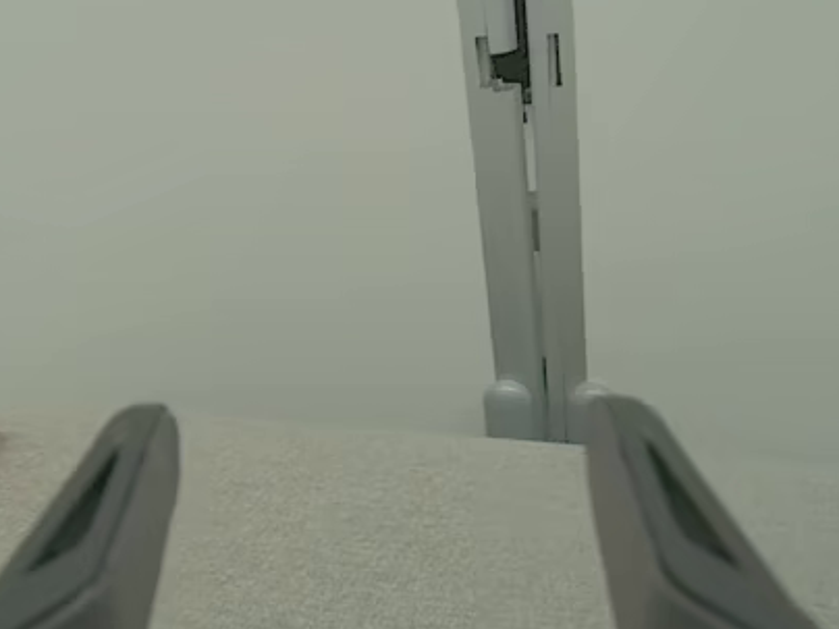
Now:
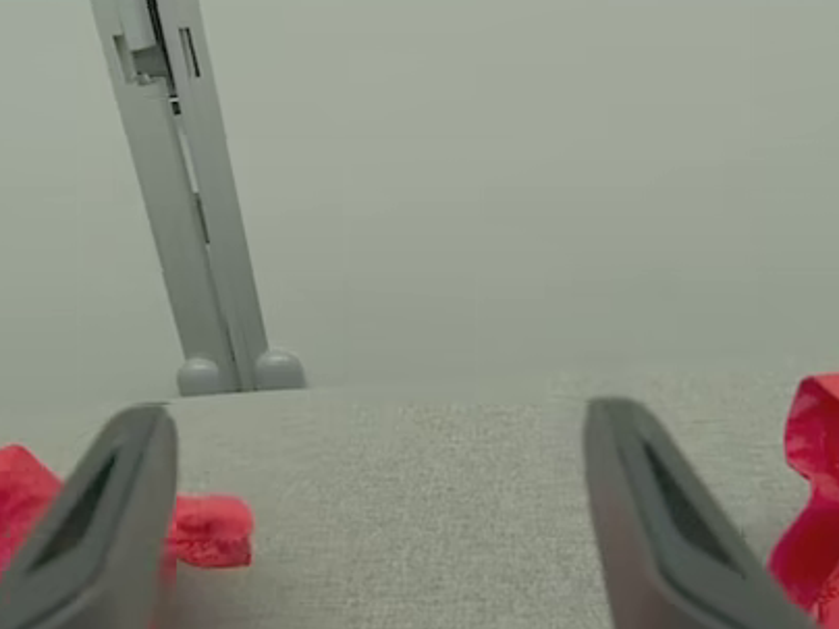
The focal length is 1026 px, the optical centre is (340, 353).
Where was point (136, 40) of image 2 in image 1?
[497, 43]
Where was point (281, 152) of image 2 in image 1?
[639, 173]
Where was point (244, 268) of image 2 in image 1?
[576, 293]
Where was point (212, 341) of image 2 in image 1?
[527, 363]
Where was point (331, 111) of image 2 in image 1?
[704, 133]
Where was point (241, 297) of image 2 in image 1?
[569, 324]
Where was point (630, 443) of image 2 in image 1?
on the gripper
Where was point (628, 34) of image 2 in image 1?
out of view
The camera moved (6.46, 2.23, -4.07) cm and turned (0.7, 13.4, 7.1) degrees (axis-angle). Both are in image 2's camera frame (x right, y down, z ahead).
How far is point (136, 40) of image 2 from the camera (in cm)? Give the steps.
In image 1: (497, 43)
Lens distortion: small
Without the rotation = (497, 43) rotated by (-0.7, -13.4, -7.1) degrees = (218, 56)
Parallax in x = 218 - 136 = 82 px
Pixels from centre = 218 - 340 = -122 px
Depth = (focal length * move right - pixels from centre * move ahead) / parallax = (1026 * 6.46 - (-122) * (-4.07)) / 82 = (6627.96 - 496.54) / 82 = 6131.42 / 82 = 74.8 cm
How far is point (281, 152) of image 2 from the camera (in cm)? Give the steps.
In image 1: (639, 173)
Lens distortion: small
Without the rotation = (639, 173) rotated by (-0.7, -13.4, -7.1) degrees = (369, 173)
Parallax in x = 369 - 281 = 88 px
Pixels from centre = 369 - 340 = 29 px
Depth = (focal length * move right - pixels from centre * move ahead) / parallax = (1026 * 6.46 - 29 * (-4.07)) / 88 = (6627.96 - (-118.03)) / 88 = 6745.99 / 88 = 76.7 cm
